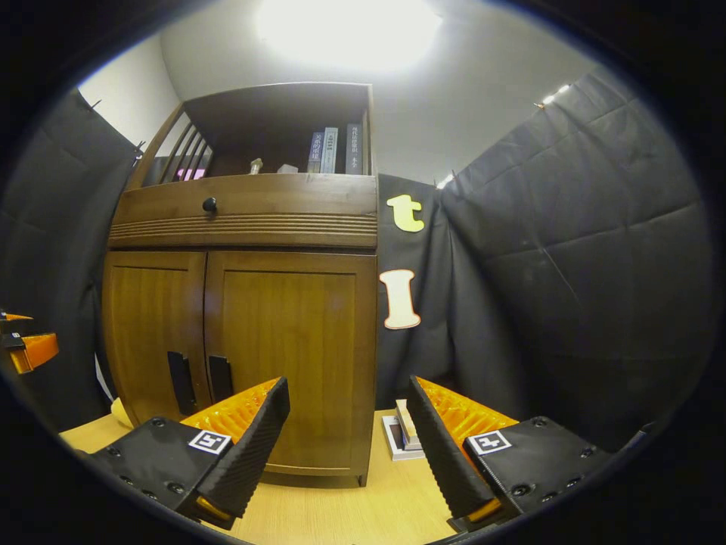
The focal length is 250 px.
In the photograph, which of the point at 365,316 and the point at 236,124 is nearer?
the point at 365,316

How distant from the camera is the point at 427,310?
1.139 metres

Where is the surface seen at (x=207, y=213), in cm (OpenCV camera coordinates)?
(-26.5, -11.7, 34.4)

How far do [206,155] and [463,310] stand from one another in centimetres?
132.4

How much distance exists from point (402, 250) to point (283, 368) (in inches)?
38.62

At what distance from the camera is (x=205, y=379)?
11.89 inches

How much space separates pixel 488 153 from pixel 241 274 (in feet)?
3.719

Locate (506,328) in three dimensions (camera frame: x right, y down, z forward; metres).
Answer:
(0.571, 0.247, 0.818)

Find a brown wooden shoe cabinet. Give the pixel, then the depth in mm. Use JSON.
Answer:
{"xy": [250, 219], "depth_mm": 356}

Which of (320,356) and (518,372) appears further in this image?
(518,372)

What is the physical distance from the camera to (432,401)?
109 millimetres

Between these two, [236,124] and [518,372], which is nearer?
[236,124]

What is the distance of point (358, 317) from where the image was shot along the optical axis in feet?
1.175

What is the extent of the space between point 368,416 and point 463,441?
334 millimetres

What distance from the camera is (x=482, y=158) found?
3.084ft

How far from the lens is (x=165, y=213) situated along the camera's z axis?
329 millimetres

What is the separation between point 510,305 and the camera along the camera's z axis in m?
0.777

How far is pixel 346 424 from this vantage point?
332 millimetres
